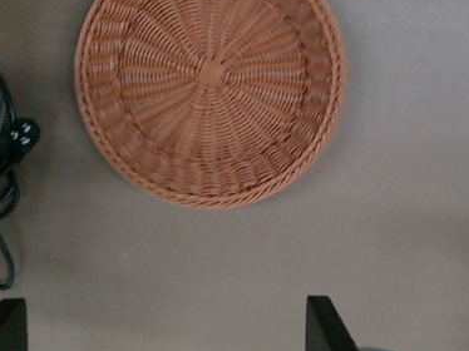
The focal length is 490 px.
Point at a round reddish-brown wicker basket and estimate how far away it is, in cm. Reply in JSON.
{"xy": [210, 59], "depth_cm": 56.1}
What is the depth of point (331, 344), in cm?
11.5
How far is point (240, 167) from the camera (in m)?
0.57
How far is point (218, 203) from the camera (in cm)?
54.6
